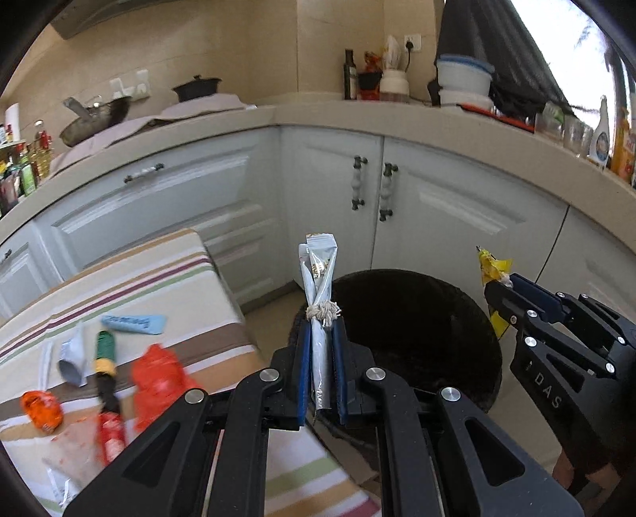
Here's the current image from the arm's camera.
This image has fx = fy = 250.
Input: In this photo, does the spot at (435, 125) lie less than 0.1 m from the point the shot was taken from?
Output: nope
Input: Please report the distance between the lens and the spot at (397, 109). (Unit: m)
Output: 0.317
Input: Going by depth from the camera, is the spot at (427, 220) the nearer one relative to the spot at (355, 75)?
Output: yep
